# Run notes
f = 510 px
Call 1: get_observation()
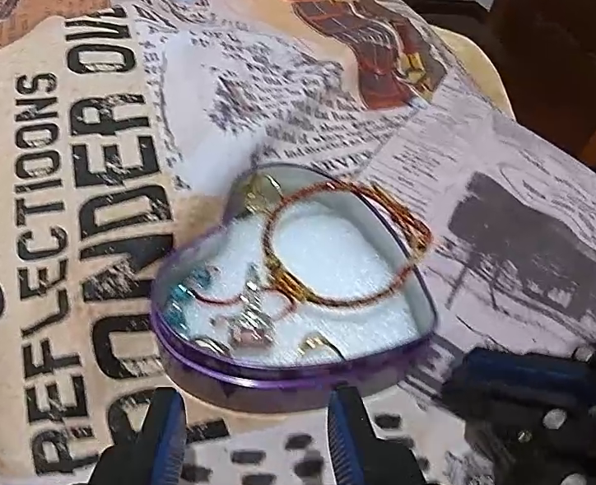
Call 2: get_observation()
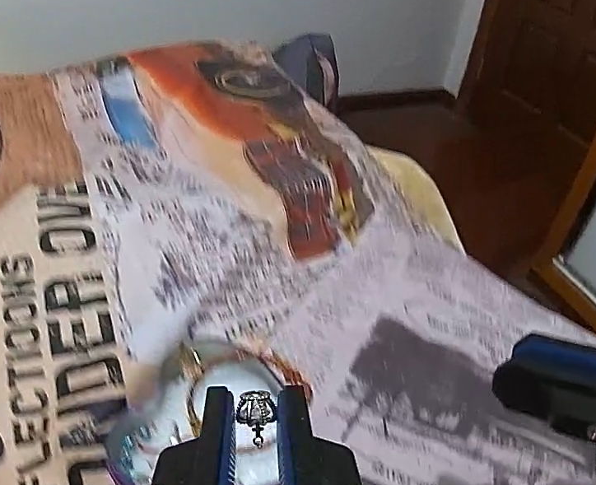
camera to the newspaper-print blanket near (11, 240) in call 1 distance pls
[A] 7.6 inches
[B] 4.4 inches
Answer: [A]
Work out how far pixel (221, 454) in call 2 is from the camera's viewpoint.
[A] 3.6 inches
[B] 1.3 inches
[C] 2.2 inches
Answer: [A]
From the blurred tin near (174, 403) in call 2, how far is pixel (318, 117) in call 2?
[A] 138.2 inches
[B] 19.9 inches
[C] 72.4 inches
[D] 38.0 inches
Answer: [B]
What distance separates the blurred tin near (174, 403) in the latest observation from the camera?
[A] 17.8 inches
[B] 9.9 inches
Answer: [B]
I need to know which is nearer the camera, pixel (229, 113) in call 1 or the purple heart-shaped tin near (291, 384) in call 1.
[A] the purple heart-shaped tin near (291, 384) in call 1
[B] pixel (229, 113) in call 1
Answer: [A]
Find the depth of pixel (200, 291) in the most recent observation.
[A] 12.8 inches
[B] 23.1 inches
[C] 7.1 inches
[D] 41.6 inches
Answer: [A]
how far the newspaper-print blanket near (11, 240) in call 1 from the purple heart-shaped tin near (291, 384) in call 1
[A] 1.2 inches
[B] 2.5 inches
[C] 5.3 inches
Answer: [C]
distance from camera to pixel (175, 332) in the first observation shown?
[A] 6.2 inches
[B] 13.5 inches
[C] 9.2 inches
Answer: [A]
